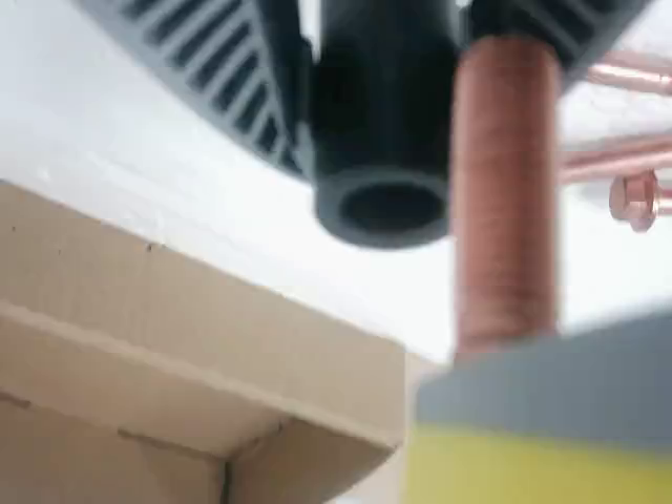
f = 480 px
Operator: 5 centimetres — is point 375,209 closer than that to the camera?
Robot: no
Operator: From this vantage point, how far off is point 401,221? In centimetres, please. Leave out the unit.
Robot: 11.7
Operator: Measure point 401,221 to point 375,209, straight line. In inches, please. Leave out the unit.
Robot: 0.3
